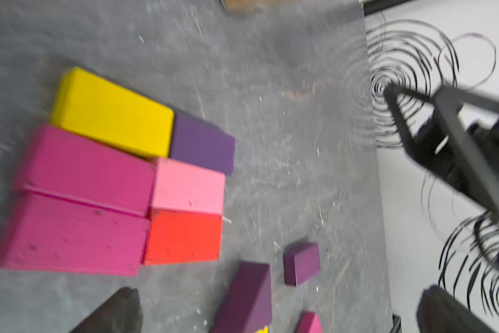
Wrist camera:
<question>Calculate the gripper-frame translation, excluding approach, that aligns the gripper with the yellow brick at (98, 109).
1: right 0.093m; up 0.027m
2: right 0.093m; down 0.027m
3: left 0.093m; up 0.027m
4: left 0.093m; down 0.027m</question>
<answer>3</answer>
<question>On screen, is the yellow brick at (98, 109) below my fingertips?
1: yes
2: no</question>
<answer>2</answer>
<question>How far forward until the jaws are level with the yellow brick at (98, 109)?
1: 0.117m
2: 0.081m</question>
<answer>2</answer>
